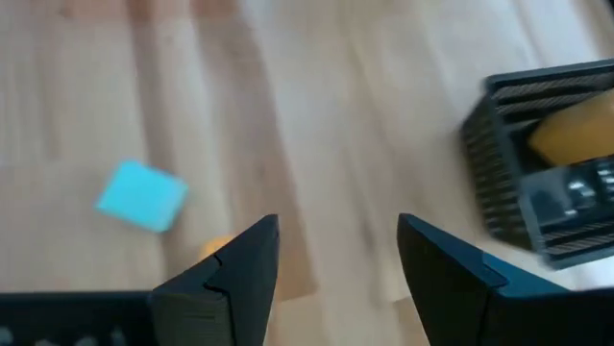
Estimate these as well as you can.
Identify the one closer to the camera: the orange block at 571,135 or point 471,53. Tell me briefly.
I'd say the orange block at 571,135.
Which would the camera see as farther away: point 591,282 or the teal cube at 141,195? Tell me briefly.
I'd go with point 591,282.
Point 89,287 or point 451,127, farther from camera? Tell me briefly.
Point 451,127 sits farther back.
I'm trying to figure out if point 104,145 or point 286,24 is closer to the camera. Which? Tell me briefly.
Going with point 104,145.
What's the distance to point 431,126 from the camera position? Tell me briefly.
Approximately 0.230m.
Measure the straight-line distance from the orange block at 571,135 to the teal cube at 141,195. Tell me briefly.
roughly 0.274m
